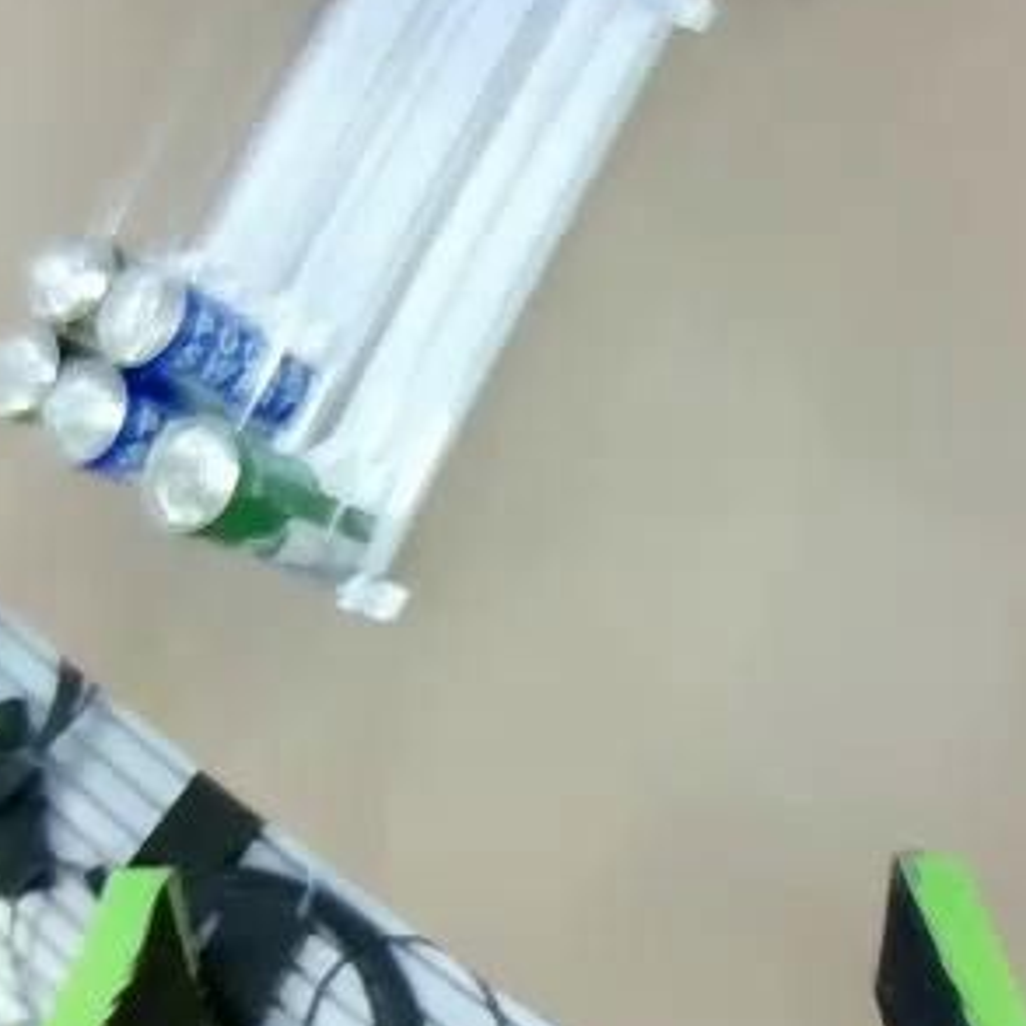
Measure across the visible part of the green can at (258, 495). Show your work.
Actual size ≈ 4.6 cm
Edges: (244, 549), (271, 451)
Apparent size = √((271 - 244)² + (549 - 451)²) = 102 px
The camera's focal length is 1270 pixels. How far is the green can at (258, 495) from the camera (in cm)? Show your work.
Depth = focal length × actual size / apparent size = 1270 × 4.6 / 102 = 57.3 cm
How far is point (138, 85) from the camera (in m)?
0.802
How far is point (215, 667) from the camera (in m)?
0.686
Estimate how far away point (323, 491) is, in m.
0.604
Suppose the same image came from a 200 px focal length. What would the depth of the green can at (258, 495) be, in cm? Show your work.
Depth = focal length × actual size / apparent size = 200 × 4.6 / 102 = 9.0 cm
